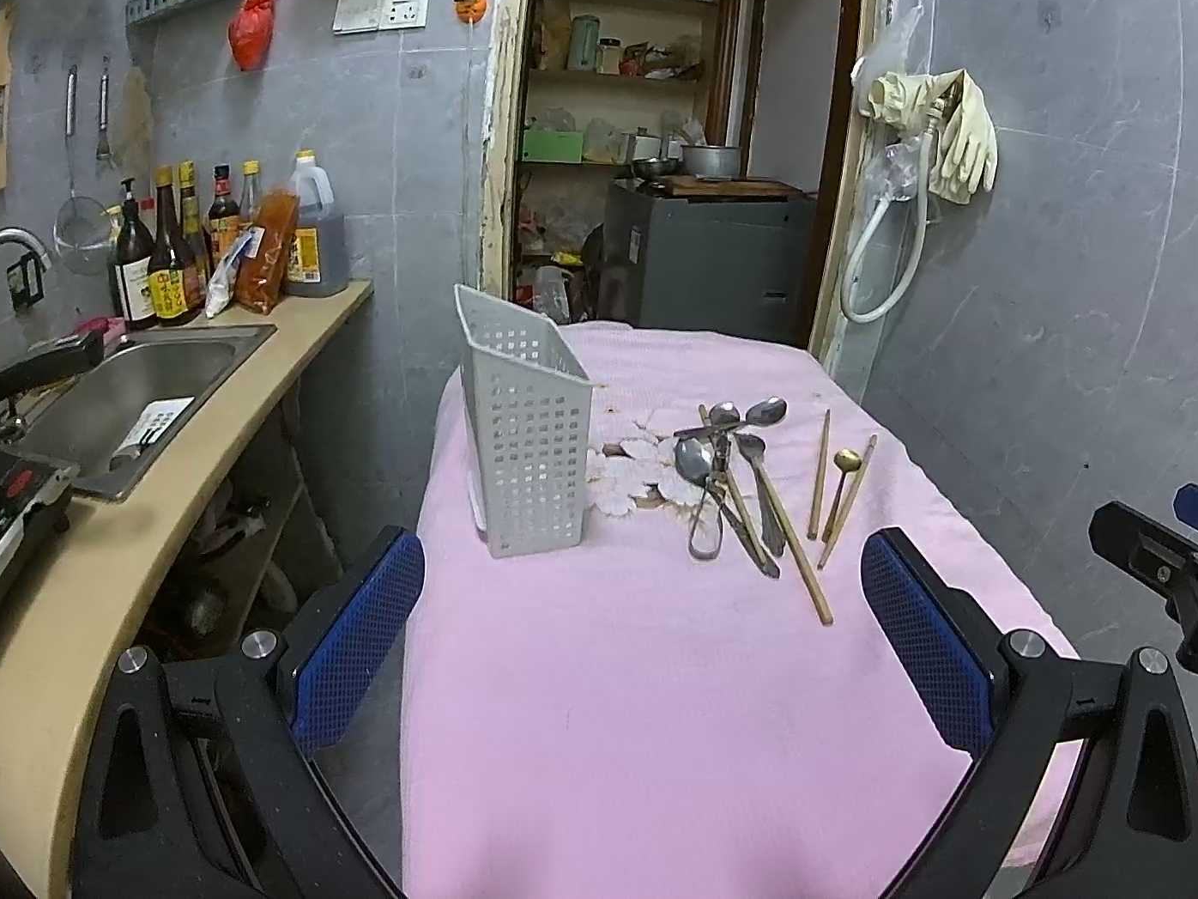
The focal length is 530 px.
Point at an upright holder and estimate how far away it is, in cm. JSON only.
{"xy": [528, 444], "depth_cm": 32.4}
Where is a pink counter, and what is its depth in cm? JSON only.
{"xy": [651, 709], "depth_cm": 26.2}
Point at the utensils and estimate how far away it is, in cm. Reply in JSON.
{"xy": [775, 497], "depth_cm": 44.8}
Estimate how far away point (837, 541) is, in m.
0.407
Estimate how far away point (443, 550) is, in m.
0.355
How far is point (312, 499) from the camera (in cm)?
103.8
